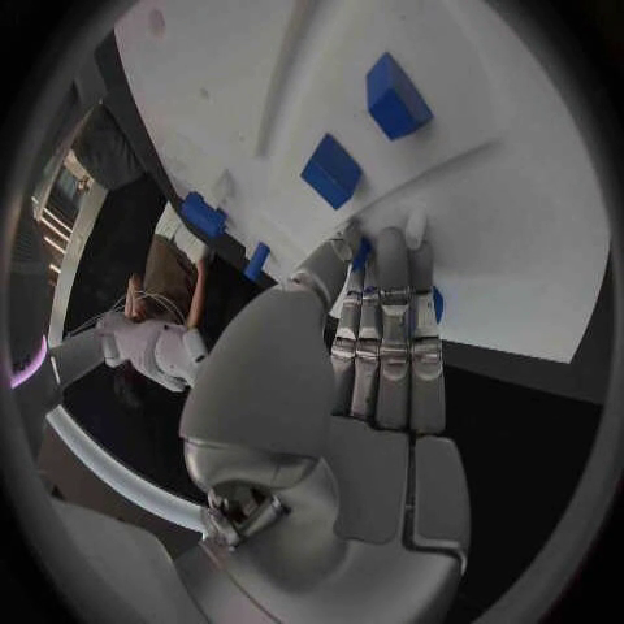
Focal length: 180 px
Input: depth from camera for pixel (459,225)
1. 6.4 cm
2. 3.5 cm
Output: 1
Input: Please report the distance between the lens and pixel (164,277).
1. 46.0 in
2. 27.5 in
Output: 2
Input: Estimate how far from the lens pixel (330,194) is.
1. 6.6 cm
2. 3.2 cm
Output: 1
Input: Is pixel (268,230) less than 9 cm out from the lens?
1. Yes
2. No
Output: 2
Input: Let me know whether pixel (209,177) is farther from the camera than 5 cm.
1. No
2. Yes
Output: 2
